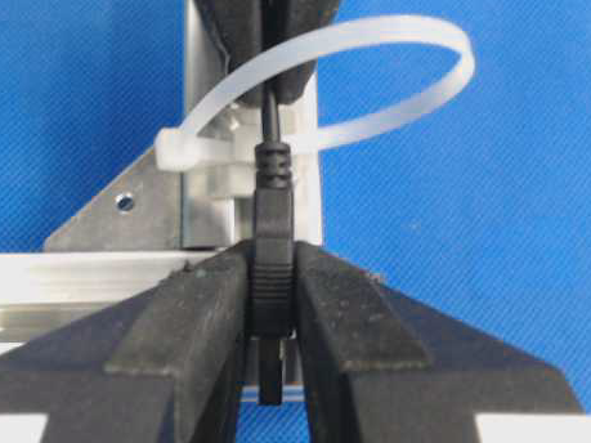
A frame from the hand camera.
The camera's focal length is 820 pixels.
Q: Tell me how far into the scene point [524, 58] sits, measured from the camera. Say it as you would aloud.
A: twenty-one centimetres
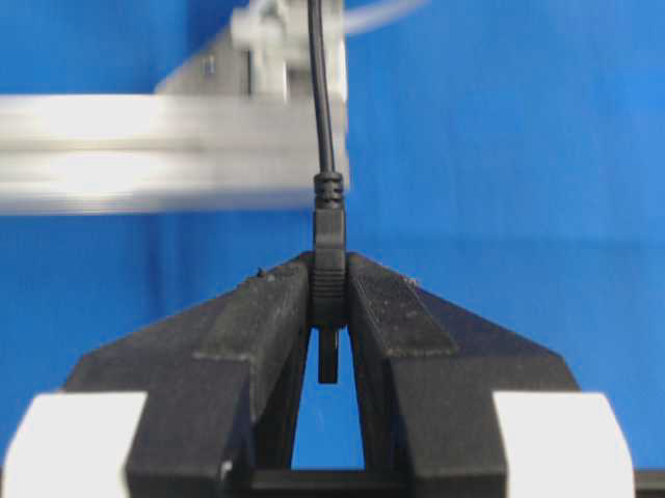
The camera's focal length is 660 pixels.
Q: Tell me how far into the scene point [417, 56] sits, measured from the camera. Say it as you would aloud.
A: twenty-three centimetres
